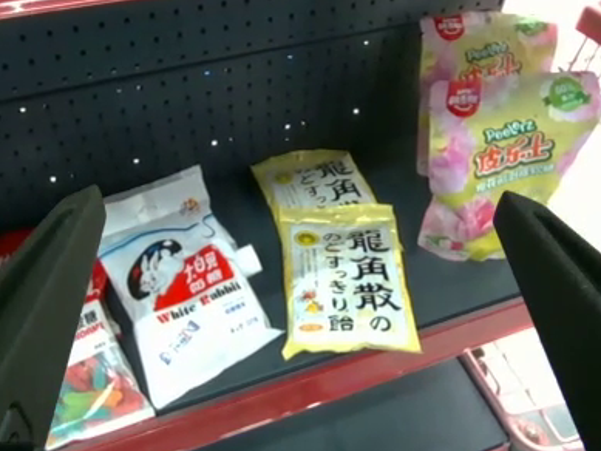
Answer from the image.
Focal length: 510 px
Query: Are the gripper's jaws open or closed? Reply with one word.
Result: Open
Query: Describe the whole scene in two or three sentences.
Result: Several bags of candy sit on a dark store shelf with a red front edge and a black perforated back panel. There are white White Rabbit bags, yellow bags with large Japanese writing, pink and green Peelerz pouches, and a partly hidden bag of colorful sweets on the left. Two dark gripper fingers reach in from the left and right sides.
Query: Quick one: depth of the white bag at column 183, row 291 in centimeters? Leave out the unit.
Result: 49.1
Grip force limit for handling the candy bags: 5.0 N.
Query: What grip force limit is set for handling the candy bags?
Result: The grip force limit is set to 5.0 N.
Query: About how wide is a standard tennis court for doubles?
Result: About 11 meters (36 feet)
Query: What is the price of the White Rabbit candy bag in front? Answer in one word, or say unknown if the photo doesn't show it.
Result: Unknown
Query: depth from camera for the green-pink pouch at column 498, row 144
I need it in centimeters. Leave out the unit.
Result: 50.6
